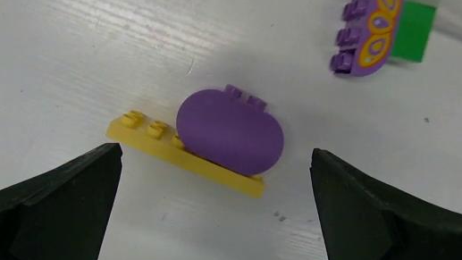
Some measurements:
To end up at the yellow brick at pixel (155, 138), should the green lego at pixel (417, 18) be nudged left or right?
Left

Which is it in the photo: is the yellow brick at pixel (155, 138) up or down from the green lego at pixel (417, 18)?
Down

